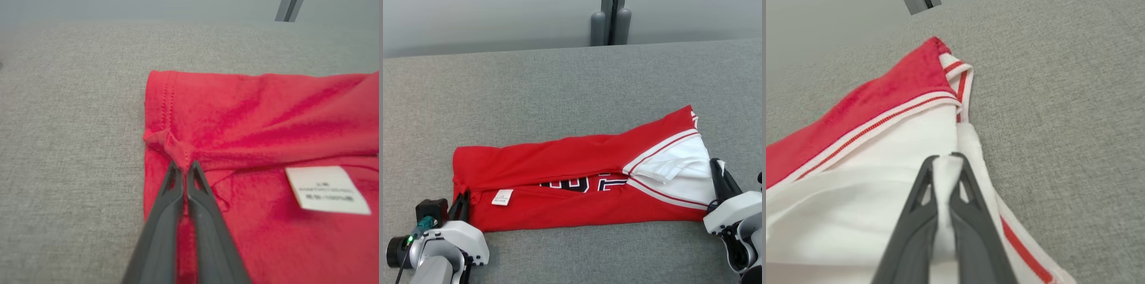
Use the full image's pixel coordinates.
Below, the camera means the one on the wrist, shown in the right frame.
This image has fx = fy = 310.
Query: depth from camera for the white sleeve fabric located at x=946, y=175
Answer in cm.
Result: 8.8
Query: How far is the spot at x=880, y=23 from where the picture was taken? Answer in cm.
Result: 57.6
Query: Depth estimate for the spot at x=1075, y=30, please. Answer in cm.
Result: 19.5
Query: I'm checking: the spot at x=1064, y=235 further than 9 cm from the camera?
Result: yes
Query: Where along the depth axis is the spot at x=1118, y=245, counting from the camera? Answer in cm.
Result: 11.4
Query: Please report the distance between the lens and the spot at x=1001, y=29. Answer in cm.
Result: 22.3
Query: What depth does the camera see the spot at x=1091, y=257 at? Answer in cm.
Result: 11.4
